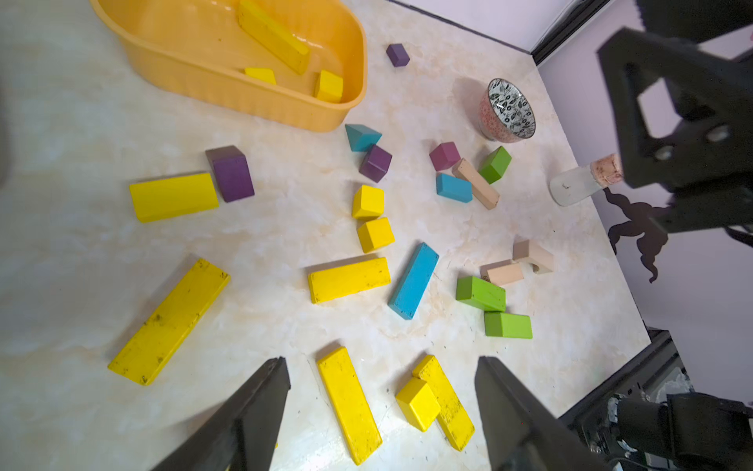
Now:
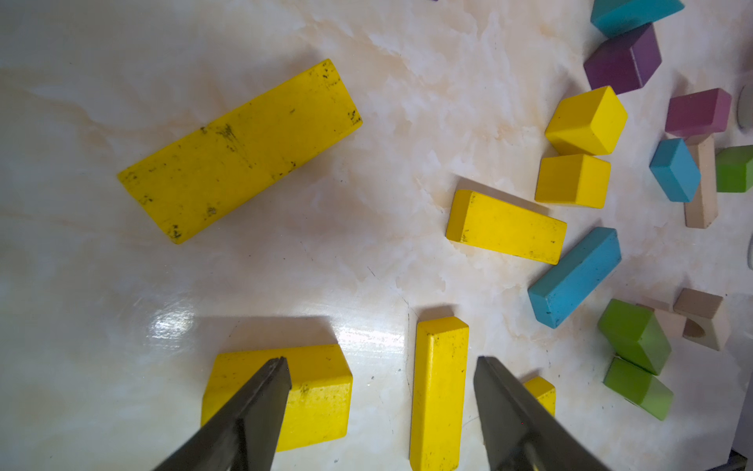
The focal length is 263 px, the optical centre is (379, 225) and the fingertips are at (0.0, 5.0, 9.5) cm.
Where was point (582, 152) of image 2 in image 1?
[372, 217]
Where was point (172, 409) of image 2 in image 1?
out of view
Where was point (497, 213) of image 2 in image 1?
[332, 276]
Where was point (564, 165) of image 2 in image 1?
[363, 230]
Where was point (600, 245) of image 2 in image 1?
[418, 255]
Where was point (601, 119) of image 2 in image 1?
[365, 202]
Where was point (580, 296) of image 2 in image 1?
[420, 291]
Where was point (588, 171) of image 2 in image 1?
[373, 229]
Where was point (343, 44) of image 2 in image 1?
[209, 243]
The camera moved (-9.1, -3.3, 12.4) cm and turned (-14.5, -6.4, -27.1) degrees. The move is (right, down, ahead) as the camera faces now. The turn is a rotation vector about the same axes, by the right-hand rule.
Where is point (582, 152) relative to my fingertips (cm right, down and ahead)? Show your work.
Match in image 1: (372, 217)
Lens distortion: small
With the camera's turn undone = (372, 217) rotated by (14.5, 6.4, 27.1) degrees = (421, 155)
Disparity in x = 421 - 582 = -161 px
Pixels from centre = 421 - 379 = 42 px
Depth = (focal length × move right - pixels from centre × move ahead) / disparity = (263 × (-9.1) - 42 × 12.4) / (-161) = (-2393.3 - 520.8) / (-161) = -2914.1 / (-161) = 18.1 cm
Right of the camera ≈ 14.0 cm
Down from the camera ≈ -4.7 cm
From the fingertips = (right, down, depth) - fingertips = (14.0, -4.7, 18.1) - (0.0, 5.0, 9.5) = (14.0, -9.7, 8.6) cm
Between the fingers? no
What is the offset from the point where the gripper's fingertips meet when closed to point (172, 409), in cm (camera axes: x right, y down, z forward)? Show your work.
Match in image 1: out of view, so can't triangulate
Estimated depth ≈ 11.7 cm
Right of the camera ≈ -9.2 cm
Down from the camera ≈ 7.7 cm
From the fingertips = (right, down, depth) - fingertips = (-9.2, 7.7, 11.7) - (0.0, 5.0, 9.5) = (-9.2, 2.7, 2.2) cm
Between the fingers? no
